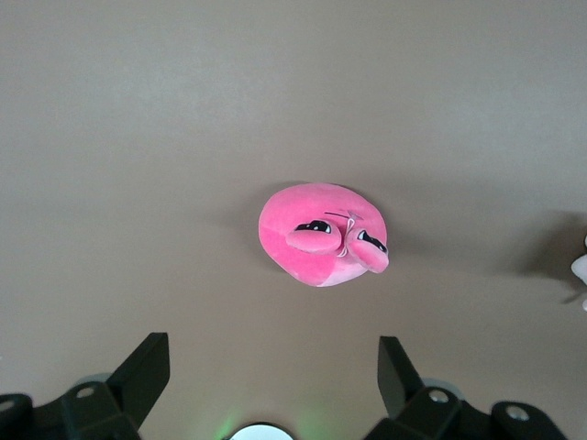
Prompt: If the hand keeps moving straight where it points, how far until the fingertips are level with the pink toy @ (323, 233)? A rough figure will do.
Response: 24 centimeters

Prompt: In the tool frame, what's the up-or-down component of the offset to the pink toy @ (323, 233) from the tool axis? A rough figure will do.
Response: 3 centimeters up

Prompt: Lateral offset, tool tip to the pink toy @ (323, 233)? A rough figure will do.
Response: 4 centimeters to the right

